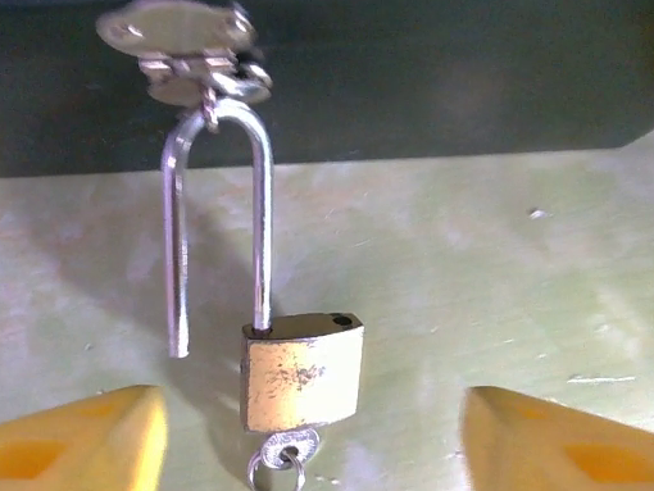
Say the depth of the tiny brass padlock at (300, 372). No need to be exact. Say it as you would aloud. It may not be in the frame, in which case answer "n/a".
twelve centimetres
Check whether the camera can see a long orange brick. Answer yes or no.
no
Looking at this photo, what's the depth of the small silver key? No need to be exact. Say it as you would aloud. It may not be in the frame, in which case answer "n/a".
fourteen centimetres
